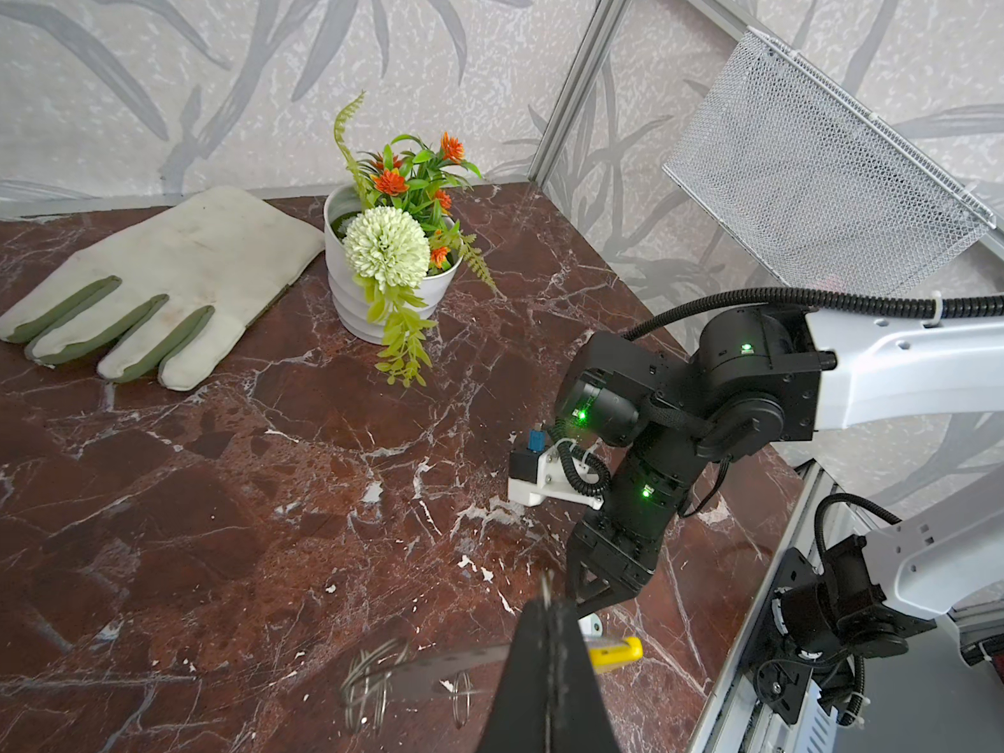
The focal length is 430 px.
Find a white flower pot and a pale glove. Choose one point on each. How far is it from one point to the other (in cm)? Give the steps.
White flower pot: pixel (341, 202), depth ≈ 41.8 cm
Pale glove: pixel (179, 279), depth ≈ 40.0 cm
Gap in the image plane ≈ 16.1 cm
Depth gap = 41.8 - 40.0 = 1.8 cm
Distance = √(gap in the image plane² + depth gap²) = √(16.1² + 1.8²) = 16.2 cm
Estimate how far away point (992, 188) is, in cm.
51.3
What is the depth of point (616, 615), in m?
0.42
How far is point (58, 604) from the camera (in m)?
0.27
